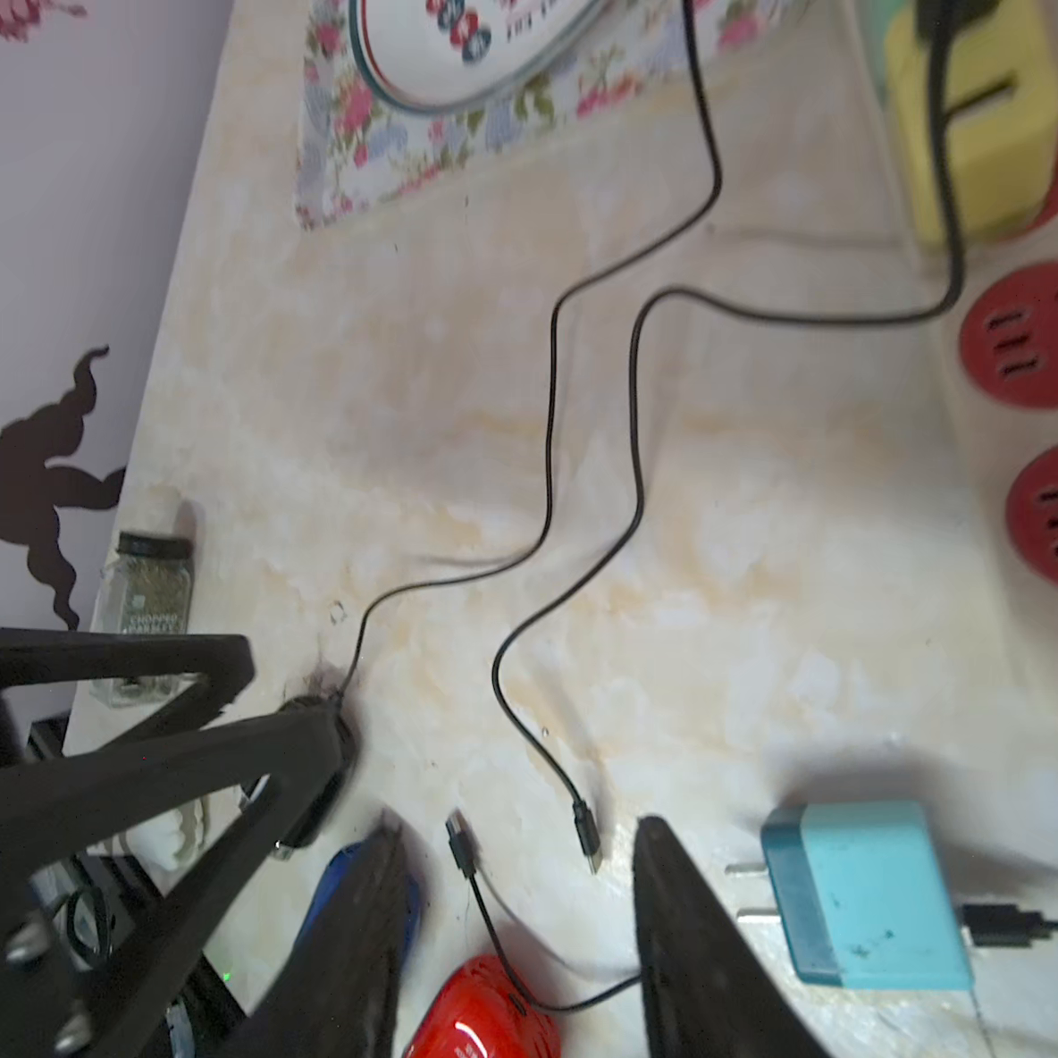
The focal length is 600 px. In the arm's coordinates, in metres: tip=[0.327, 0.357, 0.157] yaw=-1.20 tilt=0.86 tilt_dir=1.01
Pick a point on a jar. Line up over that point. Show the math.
Jar: pixel (143, 593)
Spot straight below the gripper: (756, 738)
Gap right in the image ≈ -0.375 m
Gap up in the image ≈ 0.058 m
Image right, in the arm's axes = (cos(yaw), sin(yaw)) = (cos(-1.20), sin(-1.20)) = (0.362, -0.932)
Image up, in the arm's axes = (-sin(yaw), cos(yaw)) = (0.932, 0.362)
Move = gap right × image right + gap up × image up = -0.375 × (0.362, -0.932) + 0.058 × (0.932, 0.362) = (-0.082, 0.370) m
New position = tip + move = (0.327, 0.357) + (-0.082, 0.370) = (0.245, 0.727) m
Distance to move = √((-0.082)² + 0.370²) = 0.379 m
Lined up already (within 0.02 m)? 0.379 ≥ 0.02, so no
